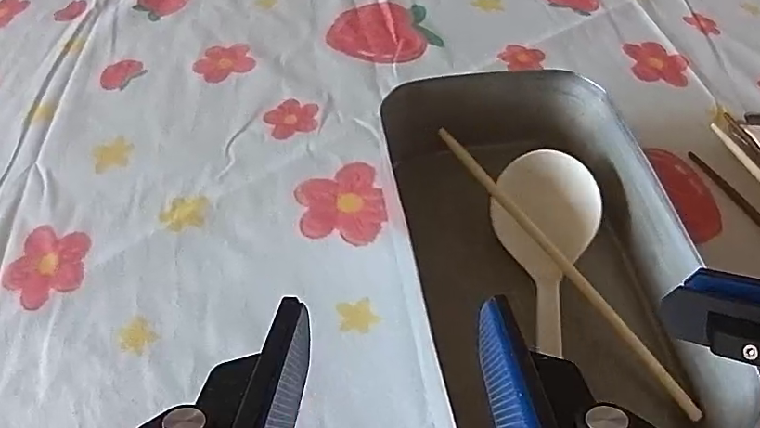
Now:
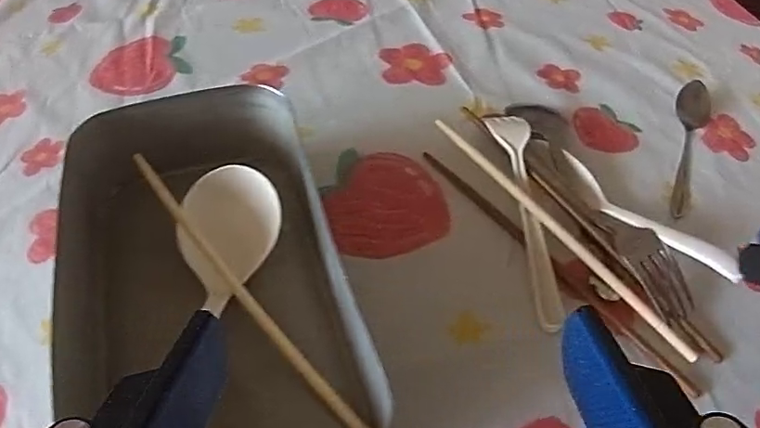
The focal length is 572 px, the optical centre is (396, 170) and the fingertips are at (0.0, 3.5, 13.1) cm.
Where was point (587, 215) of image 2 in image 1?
out of view
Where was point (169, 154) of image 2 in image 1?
[470, 132]
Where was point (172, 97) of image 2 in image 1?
[478, 75]
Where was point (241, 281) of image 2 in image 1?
[575, 267]
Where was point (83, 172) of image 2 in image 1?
[390, 144]
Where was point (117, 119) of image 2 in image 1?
[423, 90]
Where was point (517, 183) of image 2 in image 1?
out of view
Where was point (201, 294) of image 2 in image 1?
[526, 279]
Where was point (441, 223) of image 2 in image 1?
[714, 221]
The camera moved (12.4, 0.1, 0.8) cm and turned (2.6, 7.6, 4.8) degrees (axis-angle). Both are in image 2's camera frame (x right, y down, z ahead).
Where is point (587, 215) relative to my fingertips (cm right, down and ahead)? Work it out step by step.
Match in image 1: out of view, so can't triangulate
Estimated depth ≈ 30.3 cm
Right of the camera ≈ 10.6 cm
Down from the camera ≈ 2.5 cm
Offset = (right, down, depth) - fingertips = (10.6, 2.5, 30.3) - (0.0, 3.5, 13.1) = (10.6, -1.0, 17.2) cm
Between the fingers? no
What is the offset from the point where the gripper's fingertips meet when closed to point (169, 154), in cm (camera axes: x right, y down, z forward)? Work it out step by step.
Match in image 1: (470, 132)
Lens distortion: small
With the camera's turn undone = (470, 132) rotated by (-2.6, -7.6, -4.8) degrees = (391, 155)
Disparity in x = 391 - 169 = 222 px
Pixels from centre = 391 - 396 = -5 px
Depth = (focal length * move right - pixels from centre * move ahead) / disparity = (572 * 12.4 - (-5) * 0.8) / 222 = (7092.8 - (-4)) / 222 = 7096.8 / 222 = 32.0 cm
Right of the camera ≈ -13.4 cm
Down from the camera ≈ -1.0 cm
Offset = (right, down, depth) - fingertips = (-13.4, -1.0, 32.0) - (0.0, 3.5, 13.1) = (-13.4, -4.5, 18.9) cm
Between the fingers? no
